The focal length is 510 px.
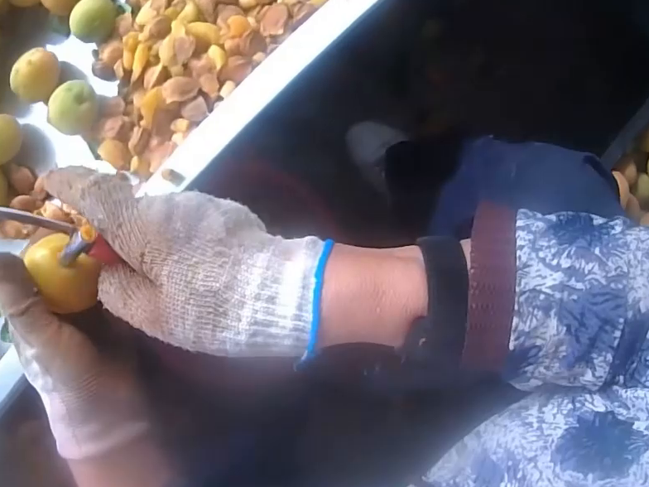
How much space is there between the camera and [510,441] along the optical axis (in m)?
0.25

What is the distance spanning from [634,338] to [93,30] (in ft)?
1.42

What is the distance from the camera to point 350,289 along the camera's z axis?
0.23 m

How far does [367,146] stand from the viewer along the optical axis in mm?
702

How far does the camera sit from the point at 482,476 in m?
0.24

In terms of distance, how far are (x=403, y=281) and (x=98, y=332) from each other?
185 millimetres

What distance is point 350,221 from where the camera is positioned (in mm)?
666

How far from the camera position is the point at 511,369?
9.60 inches

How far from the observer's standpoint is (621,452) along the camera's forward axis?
0.622 ft

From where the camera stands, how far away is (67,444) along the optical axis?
0.25m

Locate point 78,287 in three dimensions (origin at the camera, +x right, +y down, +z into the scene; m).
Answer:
(-0.133, 0.024, 0.253)

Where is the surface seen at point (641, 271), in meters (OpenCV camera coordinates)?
(0.155, 0.012, 0.214)

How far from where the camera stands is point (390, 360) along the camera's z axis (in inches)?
10.85

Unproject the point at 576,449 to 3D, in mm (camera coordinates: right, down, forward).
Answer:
(122, 96, 208)
